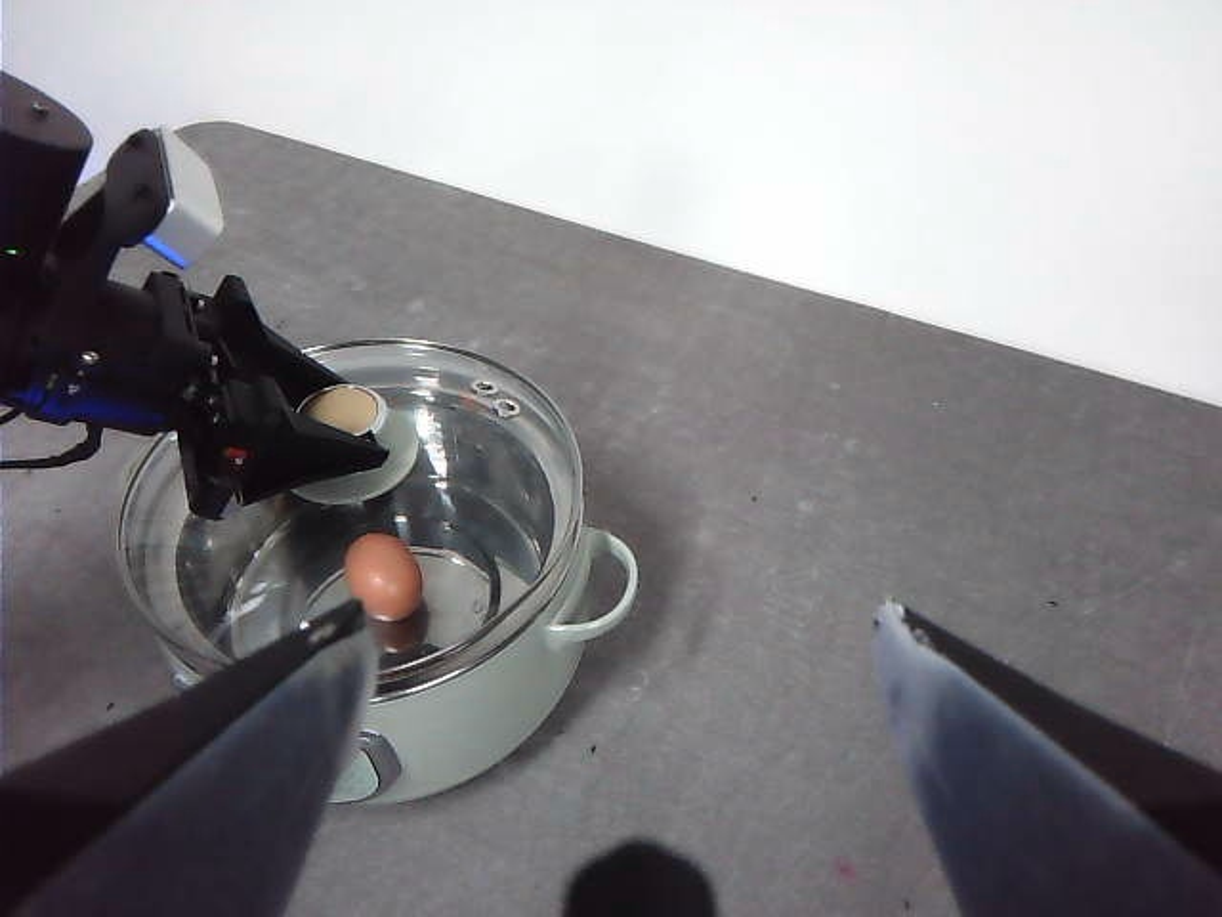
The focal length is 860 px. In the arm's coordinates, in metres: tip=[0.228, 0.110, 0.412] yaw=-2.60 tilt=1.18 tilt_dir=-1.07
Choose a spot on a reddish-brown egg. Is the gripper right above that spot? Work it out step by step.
Reddish-brown egg: at (386, 575)
Where the gripper would land: below the image
Error right in the image ≈ -0.110 m
Error up in the image ≈ 0.236 m
Image right, in the arm's axes = (cos(yaw), sin(yaw)) = (cos(-2.60), sin(-2.60)) = (-0.857, -0.516)
Image up, in the arm's axes = (-sin(yaw), cos(yaw)) = (0.516, -0.857)
Move = error right · image right + error up · image up = -0.110 · (-0.857, -0.516) + 0.236 · (0.516, -0.857) = (0.216, -0.145) m
Goal = tip + move = (0.228, 0.110) + (0.216, -0.145) = (0.444, -0.035) m
Distance to move = √(0.216² + (-0.145)²) = 0.260 m
Lined up (within 0.02 m)? 0.260 ≥ 0.02, so no
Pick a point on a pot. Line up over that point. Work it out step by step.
Pot: at (480, 719)
Where the gripper would land: below the image
Error right in the image ≈ -0.046 m
Error up in the image ≈ 0.151 m
Image right, in the arm's axes = (cos(yaw), sin(yaw)) = (cos(-2.60), sin(-2.60)) = (-0.857, -0.516)
Image up, in the arm's axes = (-sin(yaw), cos(yaw)) = (0.516, -0.857)
Move = error right · image right + error up · image up = -0.046 · (-0.857, -0.516) + 0.151 · (0.516, -0.857) = (0.117, -0.106) m
Goal = tip + move = (0.228, 0.110) + (0.117, -0.106) = (0.345, 0.004) m
Distance to move = √(0.117² + (-0.106)²) = 0.158 m
Already lined up (within 0.02 m)? 0.158 ≥ 0.02, so no
